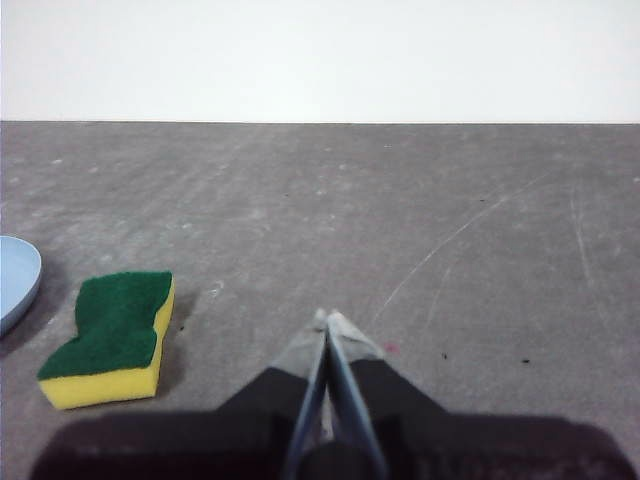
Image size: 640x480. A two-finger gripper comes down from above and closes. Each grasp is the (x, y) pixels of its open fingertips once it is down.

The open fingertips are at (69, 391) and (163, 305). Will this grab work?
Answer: No

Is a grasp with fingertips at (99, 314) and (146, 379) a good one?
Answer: No

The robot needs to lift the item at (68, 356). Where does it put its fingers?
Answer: [[72, 318], [191, 301]]

